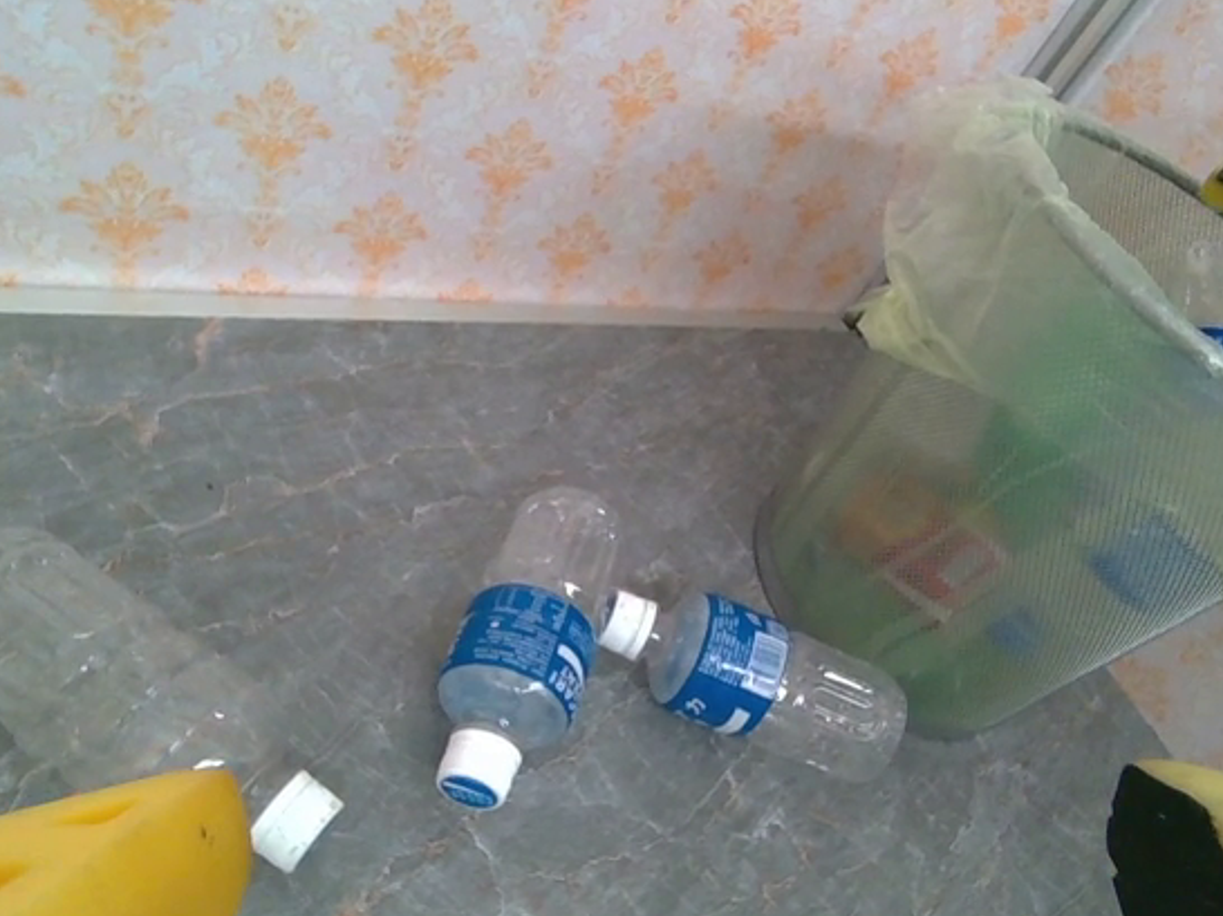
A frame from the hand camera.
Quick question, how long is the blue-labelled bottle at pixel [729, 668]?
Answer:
15.8 centimeters
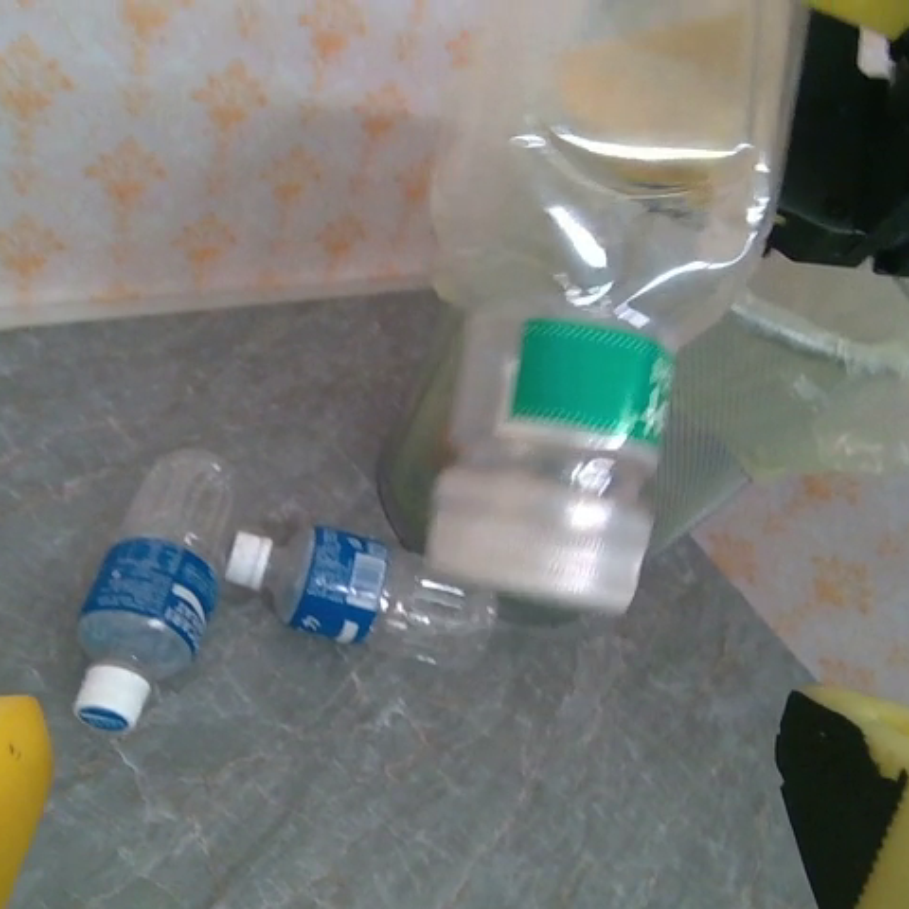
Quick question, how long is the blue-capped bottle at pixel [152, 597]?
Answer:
16.4 centimeters
